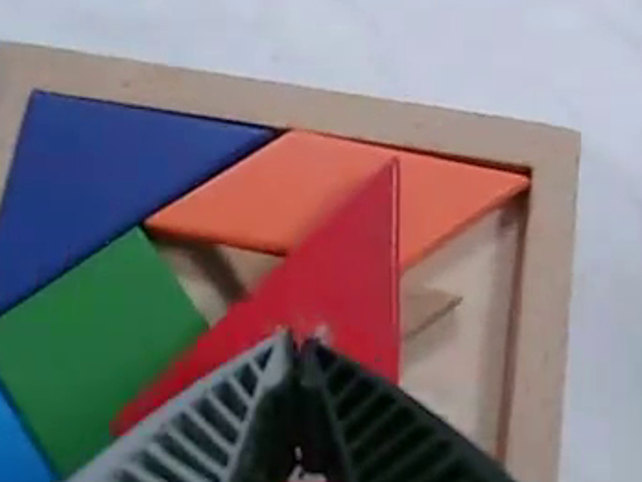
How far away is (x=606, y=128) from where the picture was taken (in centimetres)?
18.5

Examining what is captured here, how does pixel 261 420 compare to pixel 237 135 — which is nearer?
pixel 261 420

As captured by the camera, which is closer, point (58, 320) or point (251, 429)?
point (251, 429)

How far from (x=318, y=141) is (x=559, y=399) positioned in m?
0.072

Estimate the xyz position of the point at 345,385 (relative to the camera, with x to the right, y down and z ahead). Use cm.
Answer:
(0.4, 2.1, 12.0)

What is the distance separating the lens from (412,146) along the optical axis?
0.178 m

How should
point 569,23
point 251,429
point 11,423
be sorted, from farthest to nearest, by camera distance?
point 569,23
point 11,423
point 251,429

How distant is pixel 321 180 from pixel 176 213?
1.20 inches

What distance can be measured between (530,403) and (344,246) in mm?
48

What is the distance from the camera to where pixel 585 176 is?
7.14 inches

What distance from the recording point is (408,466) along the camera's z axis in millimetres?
99

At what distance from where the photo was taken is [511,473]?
0.532 ft

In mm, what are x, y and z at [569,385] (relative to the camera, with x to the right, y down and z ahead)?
(50, 29, 169)

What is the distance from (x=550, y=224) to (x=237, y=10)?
0.085 m

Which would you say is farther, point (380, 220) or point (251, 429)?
point (380, 220)

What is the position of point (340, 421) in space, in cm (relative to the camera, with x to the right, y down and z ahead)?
(0.3, 2.3, 10.9)

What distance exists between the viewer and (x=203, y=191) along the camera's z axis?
0.561ft

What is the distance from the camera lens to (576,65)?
18.8cm

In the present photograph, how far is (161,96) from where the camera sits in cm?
17.8

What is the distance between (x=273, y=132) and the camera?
17.7 centimetres

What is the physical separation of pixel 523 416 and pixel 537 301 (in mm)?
23

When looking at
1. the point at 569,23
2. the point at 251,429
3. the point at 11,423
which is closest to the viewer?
the point at 251,429

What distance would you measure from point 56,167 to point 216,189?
0.034 metres
